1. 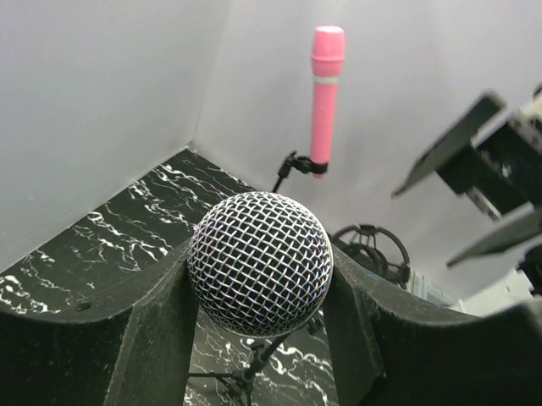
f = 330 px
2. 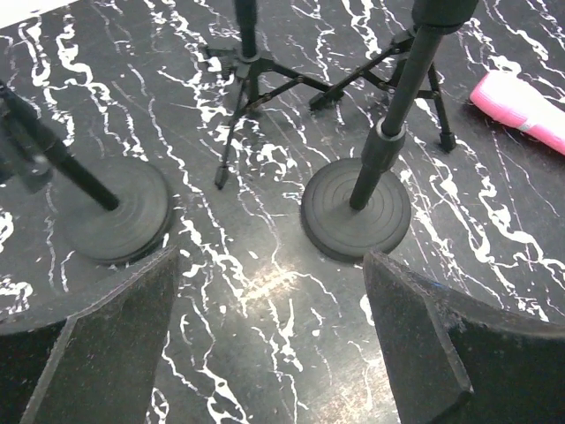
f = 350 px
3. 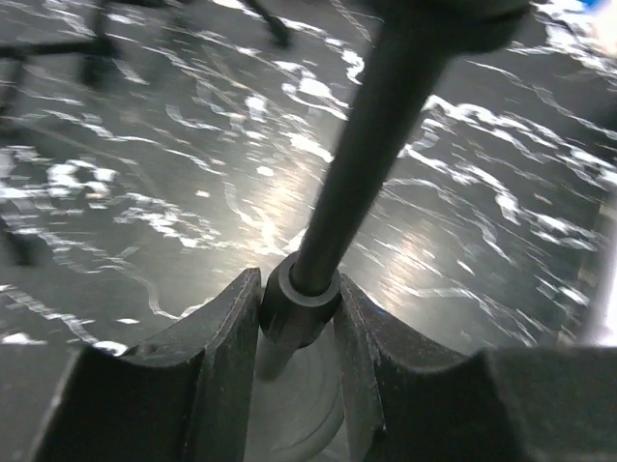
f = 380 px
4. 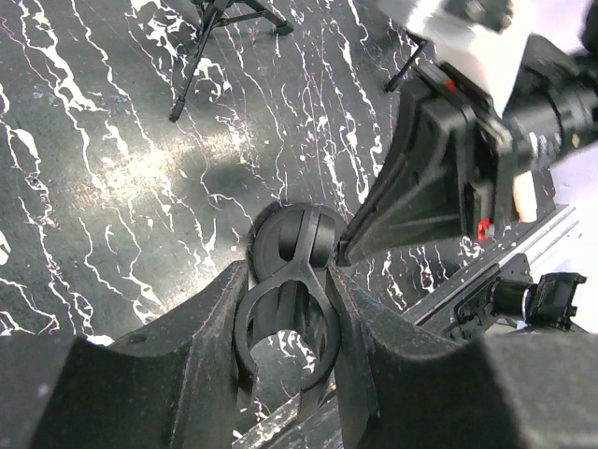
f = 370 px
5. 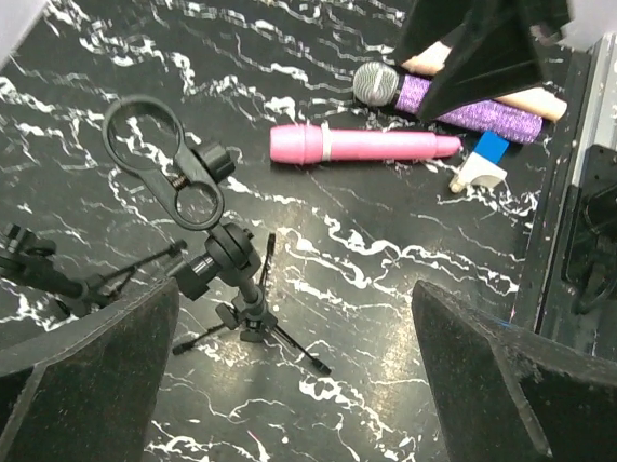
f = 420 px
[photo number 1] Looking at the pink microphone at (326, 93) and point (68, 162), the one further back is point (68, 162).
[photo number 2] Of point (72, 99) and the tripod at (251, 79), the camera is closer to the tripod at (251, 79).
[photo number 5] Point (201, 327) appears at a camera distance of 459 mm.
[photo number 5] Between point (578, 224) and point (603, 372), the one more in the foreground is point (603, 372).
